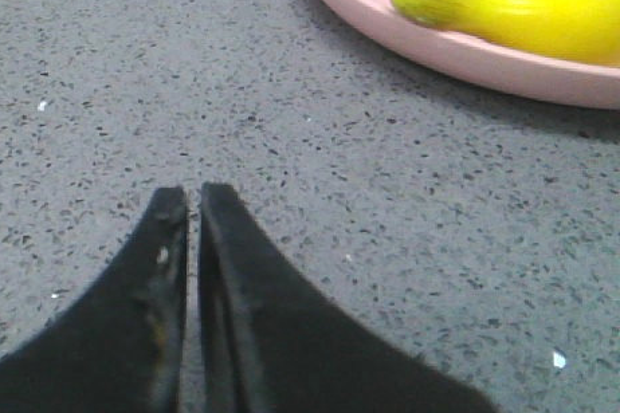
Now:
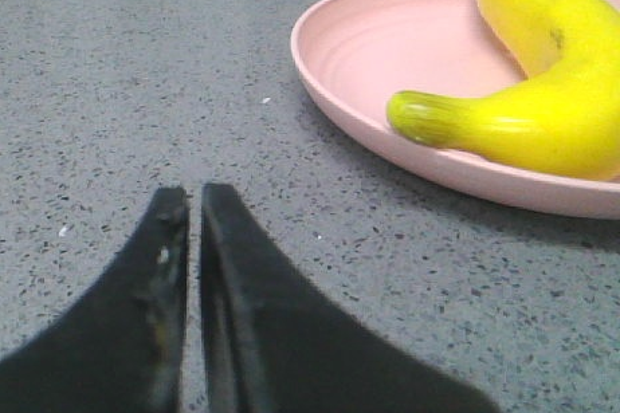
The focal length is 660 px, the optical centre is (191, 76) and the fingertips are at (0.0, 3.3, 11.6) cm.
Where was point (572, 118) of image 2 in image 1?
[587, 1]
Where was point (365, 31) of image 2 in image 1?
out of view
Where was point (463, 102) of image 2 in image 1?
out of view
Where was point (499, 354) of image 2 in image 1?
[489, 235]
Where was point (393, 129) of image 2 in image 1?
[395, 9]
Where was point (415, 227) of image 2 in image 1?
[408, 113]
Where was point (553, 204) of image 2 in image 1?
[554, 91]
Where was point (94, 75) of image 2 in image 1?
out of view
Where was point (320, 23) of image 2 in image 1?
out of view
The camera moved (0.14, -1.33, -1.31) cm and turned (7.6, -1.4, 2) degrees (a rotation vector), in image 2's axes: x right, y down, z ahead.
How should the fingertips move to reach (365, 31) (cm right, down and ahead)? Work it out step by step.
In image 1: out of view, so can't triangulate
Depth by eye ~ 34.2 cm
Right of the camera = (x - centre x) * depth / focal length = (365 - 191) * 34.2 / 660 = 9.0 cm
Down from the camera = (y - centre y) * depth / focal length = (31 - 76) * 34.2 / 660 = -2.3 cm
From the fingertips = (right, down, depth) - fingertips = (9.0, -2.3, 34.2) - (0.0, 3.3, 11.6) = (9.0, -5.6, 22.6) cm
Would the fingertips close on that exact spot? no
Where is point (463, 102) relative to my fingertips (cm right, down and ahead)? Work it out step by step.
In image 1: out of view, so can't triangulate
Depth by eye ~ 21.9 cm
Right of the camera = (x - centre x) * depth / focal length = (463 - 191) * 21.9 / 660 = 9.0 cm
Down from the camera = (y - centre y) * depth / focal length = (102 - 76) * 21.9 / 660 = 0.9 cm
From the fingertips = (right, down, depth) - fingertips = (9.0, 0.9, 21.9) - (0.0, 3.3, 11.6) = (9.0, -2.4, 10.3) cm
Would the fingertips close on that exact spot? no
